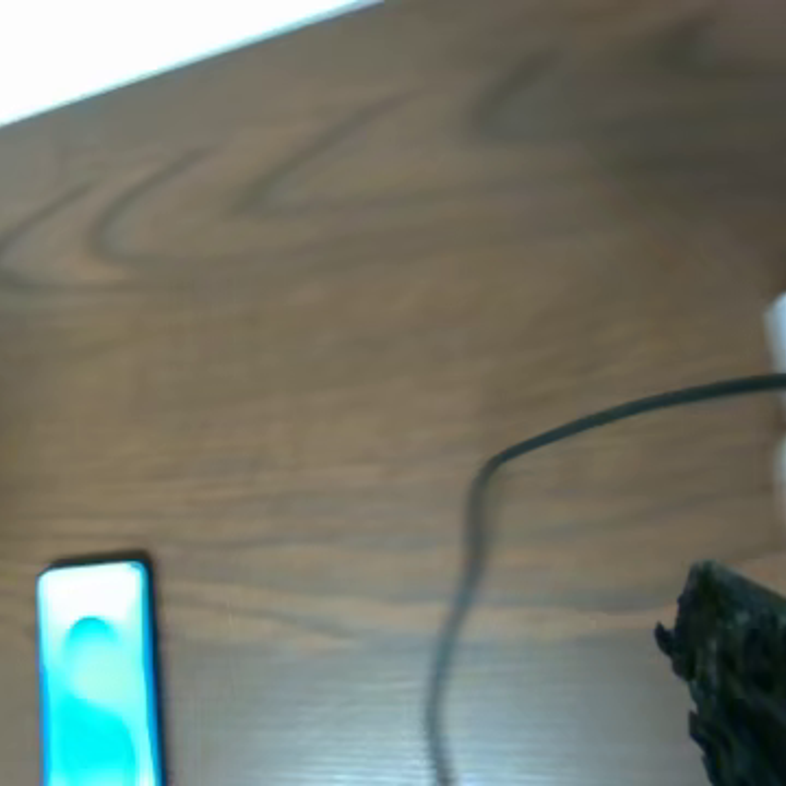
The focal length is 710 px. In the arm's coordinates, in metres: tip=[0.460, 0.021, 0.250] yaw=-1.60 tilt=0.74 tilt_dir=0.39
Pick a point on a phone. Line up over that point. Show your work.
Phone: pixel (101, 669)
Where the gripper would land: (487, 588)
Gap right in the image ≈ -0.208 m
Gap up in the image ≈ -0.047 m
Image right, in the arm's axes = (cos(yaw), sin(yaw)) = (cos(-1.60), sin(-1.60)) = (-0.029, -1.000)
Image up, in the arm's axes = (-sin(yaw), cos(yaw)) = (1.000, -0.029)
Move = gap right × image right + gap up × image up = -0.208 × (-0.029, -1.000) + (-0.047) × (1.000, -0.029) = (-0.041, 0.209) m
New position = tip + move = (0.460, 0.021) + (-0.041, 0.209) = (0.419, 0.230) m
Length of the move = √((-0.041)² + 0.209²) = 0.213 m
Already lined up (within 0.02 m)? 0.213 ≥ 0.02, so no
